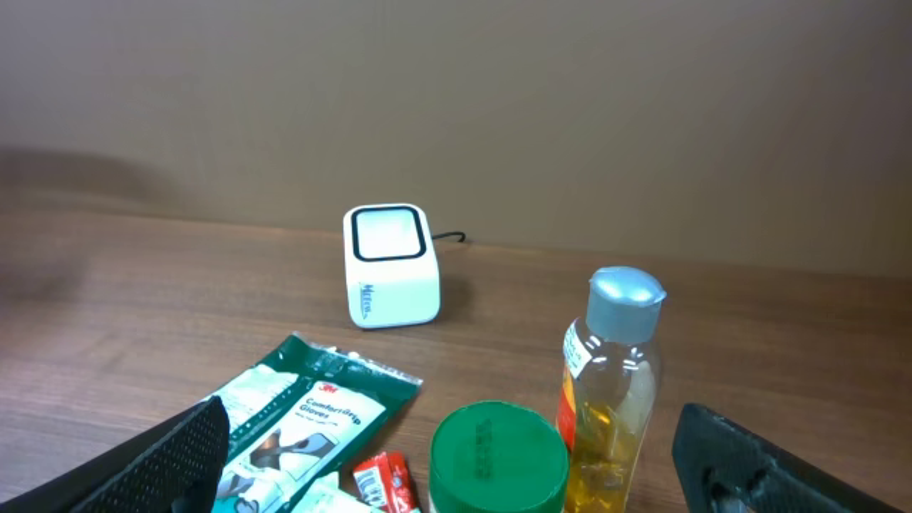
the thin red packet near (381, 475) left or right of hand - Left.
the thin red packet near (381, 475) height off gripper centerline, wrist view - Down by 18 cm.
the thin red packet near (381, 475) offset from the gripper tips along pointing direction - 13 cm.
